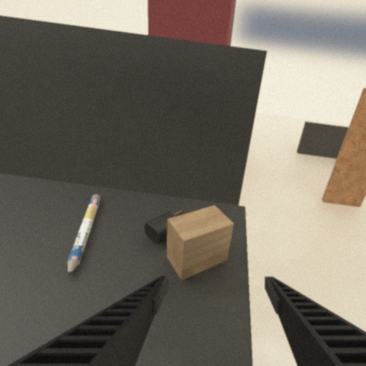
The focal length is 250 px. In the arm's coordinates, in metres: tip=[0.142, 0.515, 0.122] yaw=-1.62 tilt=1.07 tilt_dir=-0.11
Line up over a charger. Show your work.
Charger: at (158, 227)
Spot straight below the gripper: (208, 331)
Error right in the image ≈ -0.058 m
Error up in the image ≈ 0.092 m
Image right, in the arm's axes = (cos(yaw), sin(yaw)) = (cos(-1.62), sin(-1.62)) = (-0.049, -0.999)
Image up, in the arm's axes = (-sin(yaw), cos(yaw)) = (0.999, -0.049)
Move = error right * image right + error up * image up = -0.058 * (-0.049, -0.999) + 0.092 * (0.999, -0.049) = (0.095, 0.053) m
Goal = tip + move = (0.142, 0.515) + (0.095, 0.053) = (0.237, 0.568) m
Length of the move = sqrt(0.095^2 + 0.053^2) = 0.109 m
Lined up already (within 0.02 m)? 0.109 >= 0.02, so no
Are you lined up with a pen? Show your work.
Pen: at (83, 235)
Spot straight below the gripper: (208, 331)
Error right in the image ≈ -0.131 m
Error up in the image ≈ 0.084 m
Image right, in the arm's axes = (cos(yaw), sin(yaw)) = (cos(-1.62), sin(-1.62)) = (-0.049, -0.999)
Image up, in the arm's axes = (-sin(yaw), cos(yaw)) = (0.999, -0.049)
Move = error right * image right + error up * image up = -0.131 * (-0.049, -0.999) + 0.084 * (0.999, -0.049) = (0.090, 0.127) m
Goal = tip + move = (0.142, 0.515) + (0.090, 0.127) = (0.232, 0.642) m
Length of the move = sqrt(0.090^2 + 0.127^2) = 0.156 m
Lined up (within 0.02 m)? 0.156 >= 0.02, so no
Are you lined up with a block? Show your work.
Block: at (198, 240)
Spot straight below the gripper: (208, 331)
Error right in the image ≈ -0.015 m
Error up in the image ≈ 0.053 m
Image right, in the arm's axes = (cos(yaw), sin(yaw)) = (cos(-1.62), sin(-1.62)) = (-0.049, -0.999)
Image up, in the arm's axes = (-sin(yaw), cos(yaw)) = (0.999, -0.049)
Move = error right * image right + error up * image up = -0.015 * (-0.049, -0.999) + 0.053 * (0.999, -0.049) = (0.054, 0.012) m
Goal = tip + move = (0.142, 0.515) + (0.054, 0.012) = (0.196, 0.527) m
Length of the move = sqrt(0.054^2 + 0.012^2) = 0.055 m
Lined up (within 0.02 m)? 0.055 >= 0.02, so no
